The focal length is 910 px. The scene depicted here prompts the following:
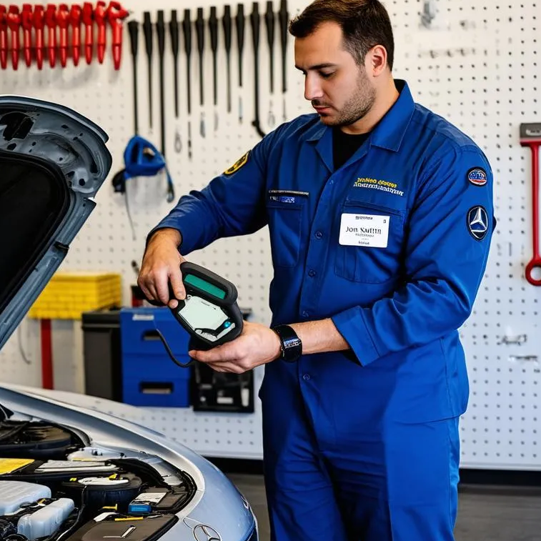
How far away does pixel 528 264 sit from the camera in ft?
13.2

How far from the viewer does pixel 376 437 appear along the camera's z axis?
1962mm

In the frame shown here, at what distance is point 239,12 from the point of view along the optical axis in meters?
4.20

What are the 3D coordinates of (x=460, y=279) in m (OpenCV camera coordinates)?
(0.41, 0.02, 1.95)

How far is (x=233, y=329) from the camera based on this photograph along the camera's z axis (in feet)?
5.95

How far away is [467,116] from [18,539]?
3027 millimetres

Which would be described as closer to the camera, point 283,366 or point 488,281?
point 283,366

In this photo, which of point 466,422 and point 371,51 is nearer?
point 371,51

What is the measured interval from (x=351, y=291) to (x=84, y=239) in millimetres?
2707

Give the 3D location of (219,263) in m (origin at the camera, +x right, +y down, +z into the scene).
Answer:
(-0.24, -0.03, 4.31)

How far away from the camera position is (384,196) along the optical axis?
202 centimetres

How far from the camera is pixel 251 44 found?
4230 mm

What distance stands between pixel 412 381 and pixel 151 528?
679 mm

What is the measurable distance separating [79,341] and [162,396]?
538mm

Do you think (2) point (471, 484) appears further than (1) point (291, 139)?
Yes

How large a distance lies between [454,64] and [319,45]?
7.26 feet

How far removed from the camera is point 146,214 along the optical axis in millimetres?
4416

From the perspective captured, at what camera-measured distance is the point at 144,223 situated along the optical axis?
4.42 m

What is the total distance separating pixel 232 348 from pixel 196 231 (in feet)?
1.57

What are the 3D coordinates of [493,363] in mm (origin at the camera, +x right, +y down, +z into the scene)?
(1013, 422, 4110)

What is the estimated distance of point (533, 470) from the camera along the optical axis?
415cm
